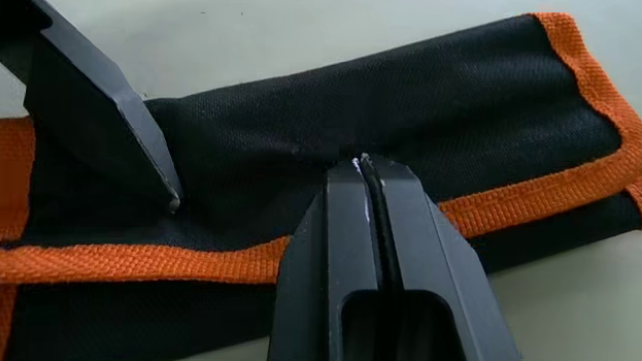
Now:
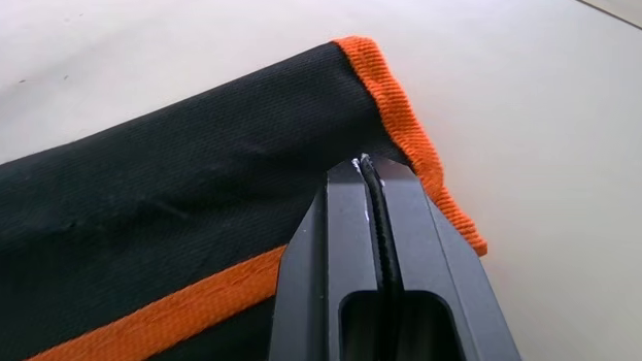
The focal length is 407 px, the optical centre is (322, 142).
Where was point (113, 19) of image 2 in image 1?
out of view
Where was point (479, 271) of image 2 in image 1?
on the gripper
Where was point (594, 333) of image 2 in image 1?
out of view
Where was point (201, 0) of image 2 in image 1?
out of view
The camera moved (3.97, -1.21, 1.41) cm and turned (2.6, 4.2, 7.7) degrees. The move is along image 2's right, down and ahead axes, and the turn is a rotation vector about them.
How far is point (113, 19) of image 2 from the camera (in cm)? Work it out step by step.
Match in image 1: out of view, so can't triangulate
Depth: about 15.4 cm
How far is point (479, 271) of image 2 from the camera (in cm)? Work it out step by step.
Match in image 1: it moves with the camera, so can't triangulate
Depth: about 6.1 cm
